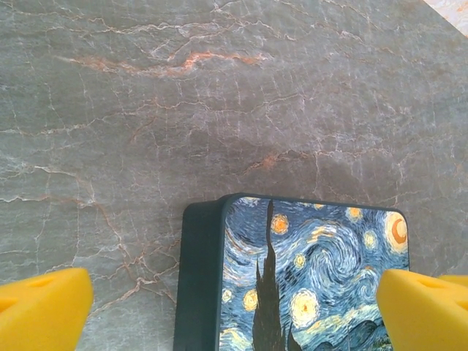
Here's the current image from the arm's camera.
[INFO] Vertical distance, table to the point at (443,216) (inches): 0.0
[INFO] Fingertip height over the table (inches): 5.3
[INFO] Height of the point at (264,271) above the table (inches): 3.0
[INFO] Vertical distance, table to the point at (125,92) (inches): 0.0
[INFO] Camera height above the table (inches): 8.6
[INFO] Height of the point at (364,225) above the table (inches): 3.0
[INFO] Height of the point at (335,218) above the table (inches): 3.0
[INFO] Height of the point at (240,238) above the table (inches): 3.0
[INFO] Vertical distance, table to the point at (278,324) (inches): 3.0
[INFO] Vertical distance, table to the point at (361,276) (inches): 3.0
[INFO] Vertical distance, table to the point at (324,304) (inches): 3.0
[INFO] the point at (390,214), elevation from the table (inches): 3.0
